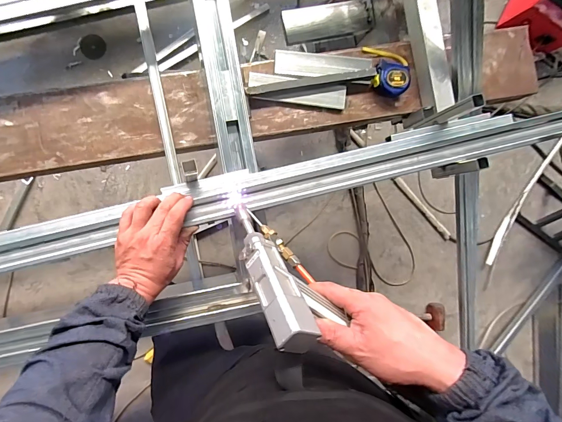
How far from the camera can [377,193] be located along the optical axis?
55.47 inches

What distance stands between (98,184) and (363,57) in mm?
1010

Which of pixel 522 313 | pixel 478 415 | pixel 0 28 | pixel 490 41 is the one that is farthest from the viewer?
pixel 522 313

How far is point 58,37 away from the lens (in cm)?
114.0

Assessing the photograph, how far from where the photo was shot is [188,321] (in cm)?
52.7

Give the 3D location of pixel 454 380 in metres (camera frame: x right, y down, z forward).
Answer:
(0.154, 0.154, 0.315)

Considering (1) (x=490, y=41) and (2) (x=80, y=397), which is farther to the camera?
(1) (x=490, y=41)

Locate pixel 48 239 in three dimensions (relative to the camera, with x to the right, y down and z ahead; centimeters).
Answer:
(-35.0, 4.2, 45.3)

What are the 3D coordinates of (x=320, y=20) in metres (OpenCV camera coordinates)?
(0.093, -0.476, 0.850)

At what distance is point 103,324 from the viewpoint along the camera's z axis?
376mm

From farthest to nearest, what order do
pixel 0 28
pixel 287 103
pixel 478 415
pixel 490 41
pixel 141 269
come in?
pixel 0 28 → pixel 490 41 → pixel 287 103 → pixel 141 269 → pixel 478 415

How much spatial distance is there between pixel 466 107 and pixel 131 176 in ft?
3.584

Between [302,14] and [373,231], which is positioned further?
[373,231]

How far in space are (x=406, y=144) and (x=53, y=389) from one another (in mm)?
579

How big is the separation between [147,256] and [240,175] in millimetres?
192

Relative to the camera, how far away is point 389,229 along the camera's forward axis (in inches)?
56.33

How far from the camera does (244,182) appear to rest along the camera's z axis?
508 mm

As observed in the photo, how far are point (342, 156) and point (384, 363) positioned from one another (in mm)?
326

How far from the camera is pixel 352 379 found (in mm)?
463

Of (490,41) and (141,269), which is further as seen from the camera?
(490,41)

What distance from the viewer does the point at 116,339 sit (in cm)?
37.2

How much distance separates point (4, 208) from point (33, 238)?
912 millimetres

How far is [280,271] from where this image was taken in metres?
0.374
